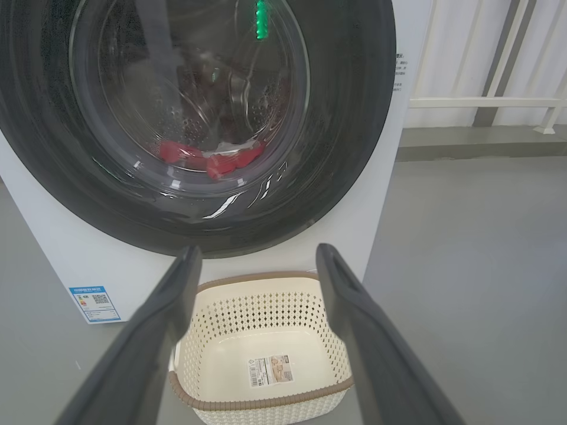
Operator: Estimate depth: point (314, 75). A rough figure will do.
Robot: The camera sees point (314, 75) at a depth of 359 millimetres.
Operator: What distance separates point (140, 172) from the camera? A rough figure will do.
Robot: The z-distance from the camera to point (140, 172) is 418 millimetres.
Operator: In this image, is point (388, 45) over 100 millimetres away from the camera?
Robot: Yes.
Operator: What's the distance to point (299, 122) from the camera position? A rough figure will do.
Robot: Point (299, 122) lies at roughly 397 millimetres from the camera.
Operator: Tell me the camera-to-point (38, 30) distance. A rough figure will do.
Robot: Looking through the camera, point (38, 30) is about 270 millimetres away.
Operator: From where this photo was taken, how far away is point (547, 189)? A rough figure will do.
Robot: The camera sees point (547, 189) at a depth of 1092 millimetres.
